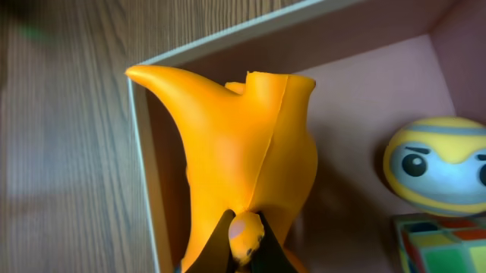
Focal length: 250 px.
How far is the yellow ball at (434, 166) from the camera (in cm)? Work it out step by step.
Actual size ≈ 5.2 cm
Edges: (434, 117), (434, 214)
Size in pixels = 214 − 117 = 97 px
Depth = focal length × actual size ÷ size in pixels = 250 × 5.2 ÷ 97 = 13.4 cm
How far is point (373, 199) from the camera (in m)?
0.181
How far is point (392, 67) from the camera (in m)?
0.186
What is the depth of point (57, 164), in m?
0.276
